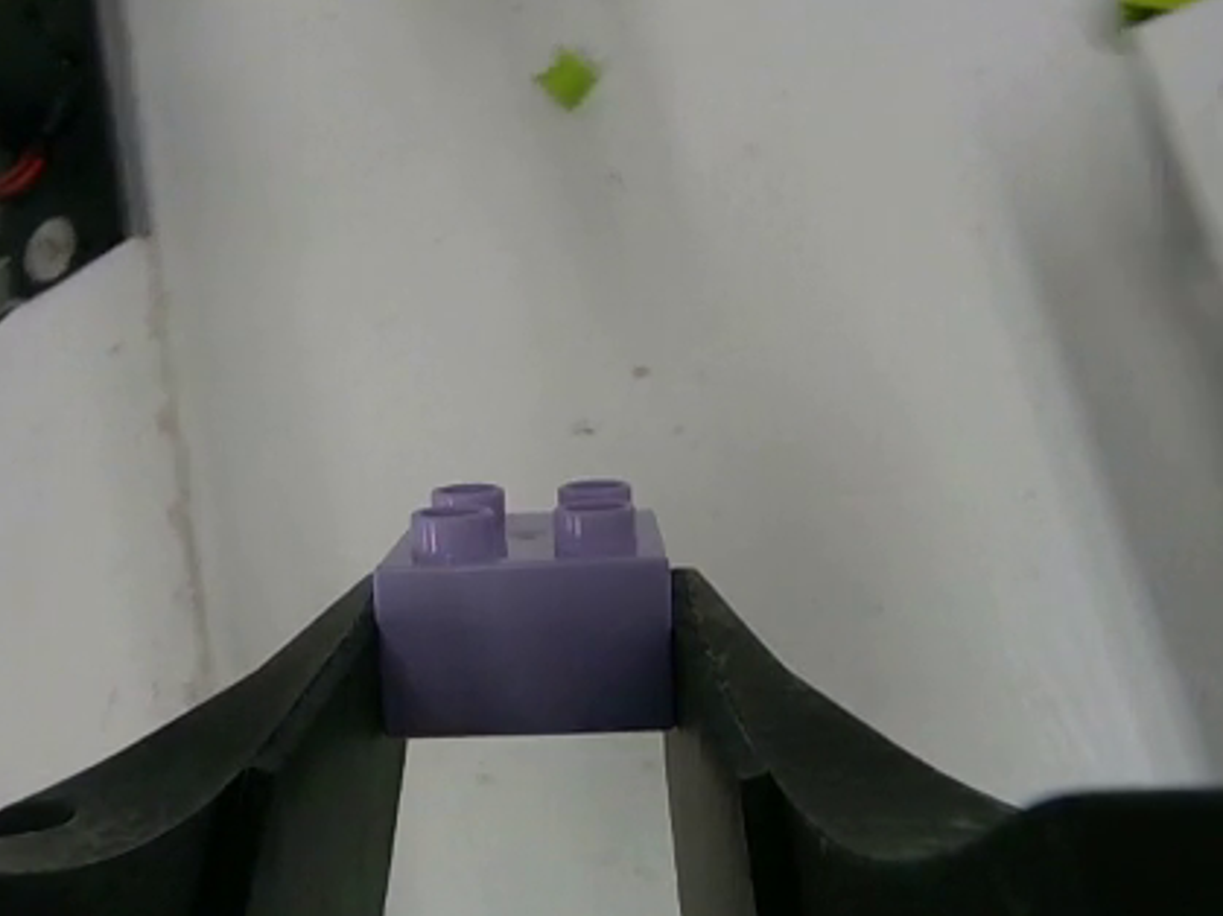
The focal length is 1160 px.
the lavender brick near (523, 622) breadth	3.2 cm.
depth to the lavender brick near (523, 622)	12.3 cm.
